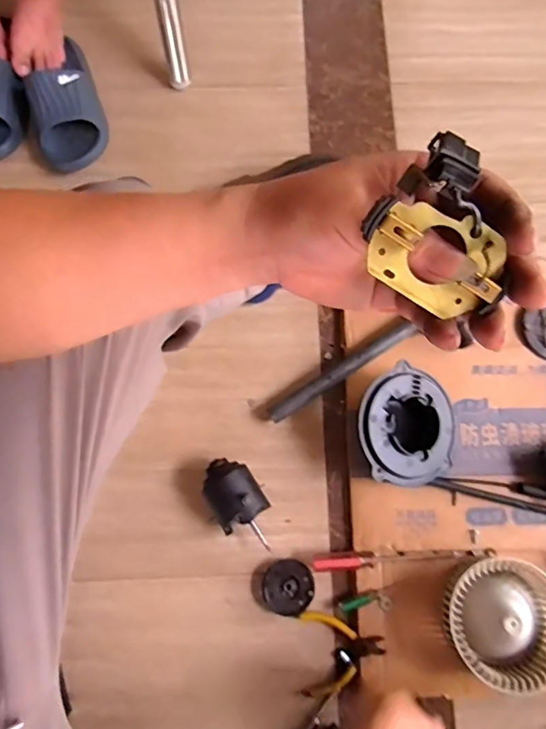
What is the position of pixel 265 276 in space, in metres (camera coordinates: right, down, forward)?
(-0.004, -0.051, 0.295)

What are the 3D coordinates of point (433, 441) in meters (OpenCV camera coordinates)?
(0.220, 0.105, 0.714)

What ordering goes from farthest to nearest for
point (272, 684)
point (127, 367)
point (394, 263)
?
point (272, 684)
point (127, 367)
point (394, 263)

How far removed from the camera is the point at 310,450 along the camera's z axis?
774 mm

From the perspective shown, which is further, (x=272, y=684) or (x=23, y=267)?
(x=272, y=684)

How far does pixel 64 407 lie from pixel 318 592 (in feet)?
1.67

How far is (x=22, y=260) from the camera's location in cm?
27.8

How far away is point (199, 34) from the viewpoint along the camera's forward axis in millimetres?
906

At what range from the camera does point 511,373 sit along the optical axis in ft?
2.57

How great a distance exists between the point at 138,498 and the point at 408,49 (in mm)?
936

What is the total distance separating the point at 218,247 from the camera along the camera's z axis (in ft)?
0.90

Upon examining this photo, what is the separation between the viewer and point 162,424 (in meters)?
0.78

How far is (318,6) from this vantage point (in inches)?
38.33

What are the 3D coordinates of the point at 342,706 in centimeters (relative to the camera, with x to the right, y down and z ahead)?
(9.2, 44.5, 70.5)

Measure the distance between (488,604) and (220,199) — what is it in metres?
0.62

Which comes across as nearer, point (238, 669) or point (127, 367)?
point (127, 367)

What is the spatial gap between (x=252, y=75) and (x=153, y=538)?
803mm

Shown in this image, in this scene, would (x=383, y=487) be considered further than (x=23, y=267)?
Yes

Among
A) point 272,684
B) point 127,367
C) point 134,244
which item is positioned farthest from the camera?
point 272,684

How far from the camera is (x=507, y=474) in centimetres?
75.3

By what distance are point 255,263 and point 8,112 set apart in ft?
2.67

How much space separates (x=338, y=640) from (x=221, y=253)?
62.4 centimetres

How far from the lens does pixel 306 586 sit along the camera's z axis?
2.376ft
